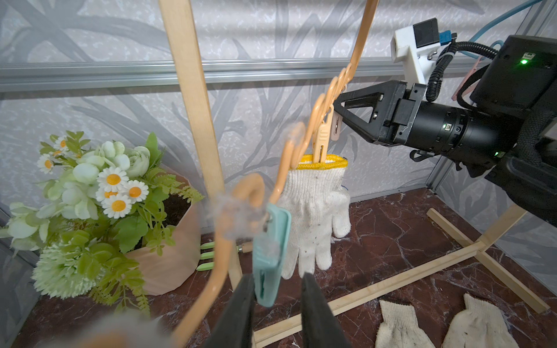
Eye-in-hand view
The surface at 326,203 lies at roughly 21.3cm from the camera.
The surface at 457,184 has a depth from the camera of 68.3cm.
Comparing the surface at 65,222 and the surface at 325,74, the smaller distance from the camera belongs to the surface at 65,222.
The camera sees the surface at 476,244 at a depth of 48.4cm.
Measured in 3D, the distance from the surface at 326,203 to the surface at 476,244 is 53.5cm.
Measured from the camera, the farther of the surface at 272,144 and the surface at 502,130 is the surface at 272,144.
